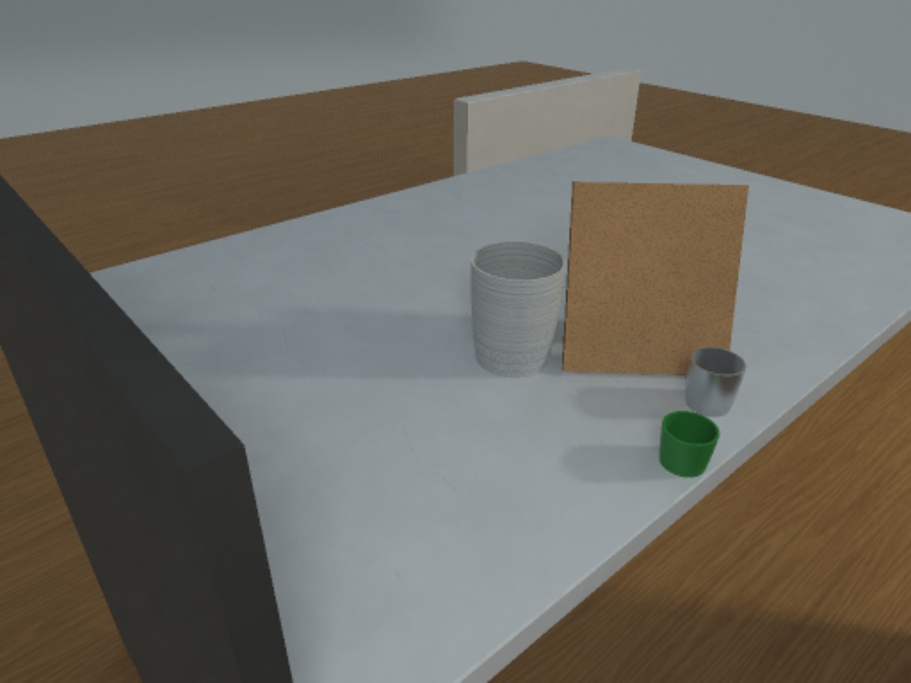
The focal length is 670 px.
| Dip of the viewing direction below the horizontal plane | 32° |
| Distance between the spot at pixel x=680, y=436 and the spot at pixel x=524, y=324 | 7.0 inches |
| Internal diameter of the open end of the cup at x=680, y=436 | 1.7 inches |
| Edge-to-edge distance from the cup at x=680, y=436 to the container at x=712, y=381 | 2.0 inches |
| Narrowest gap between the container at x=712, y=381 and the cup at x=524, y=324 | 5.3 inches |
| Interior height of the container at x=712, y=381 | 1.9 inches |
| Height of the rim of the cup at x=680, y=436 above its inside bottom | 1.3 inches |
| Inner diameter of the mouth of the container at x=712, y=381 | 1.8 inches |
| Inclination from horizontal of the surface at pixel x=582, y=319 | 72° |
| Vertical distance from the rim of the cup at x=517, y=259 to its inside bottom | 4.3 inches |
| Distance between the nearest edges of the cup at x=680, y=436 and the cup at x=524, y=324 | 5.9 inches |
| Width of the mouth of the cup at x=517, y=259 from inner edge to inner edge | 3.6 inches |
